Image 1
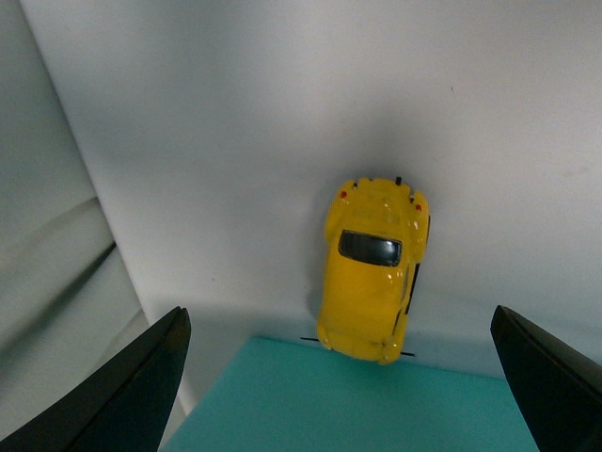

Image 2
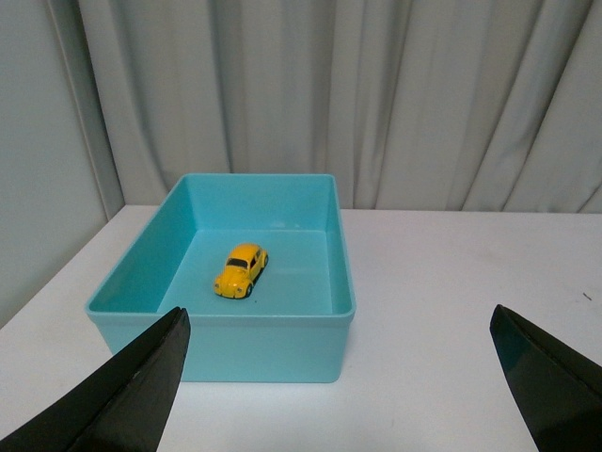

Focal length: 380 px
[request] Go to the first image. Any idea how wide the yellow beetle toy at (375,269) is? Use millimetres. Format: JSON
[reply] {"result_mm": 41}
